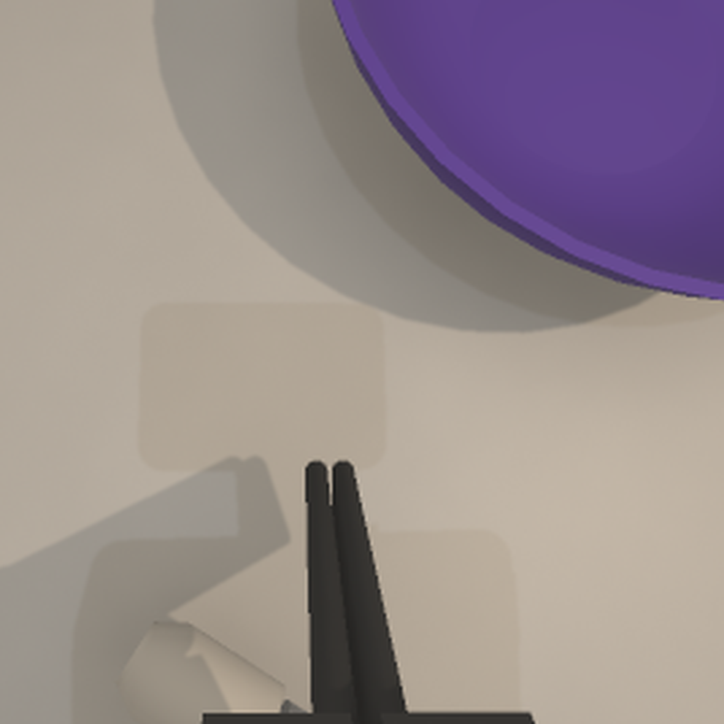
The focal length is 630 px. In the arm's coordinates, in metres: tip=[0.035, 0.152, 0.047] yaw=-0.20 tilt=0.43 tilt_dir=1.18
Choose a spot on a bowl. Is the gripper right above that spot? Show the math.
Bowl: at (676, 60)
Where the gripper would land: (318, 504)
Gap right in the image ≈ 0.102 m
Gap up in the image ≈ 0.120 m
Image right, in the arm's axes = (cos(yaw), sin(yaw)) = (cos(-0.20), sin(-0.20)) = (0.980, -0.199)
Image up, in the arm's axes = (-sin(yaw), cos(yaw)) = (0.199, 0.980)
Move = gap right · image right + gap up · image up = 0.102 · (0.980, -0.199) + 0.120 · (0.199, 0.980) = (0.124, 0.097) m
Target = tip + move = (0.035, 0.152) + (0.124, 0.097) = (0.159, 0.249) m
Distance to move = √(0.124² + 0.097²) = 0.157 m
Lined up (within 0.02 m)? 0.157 ≥ 0.02, so no
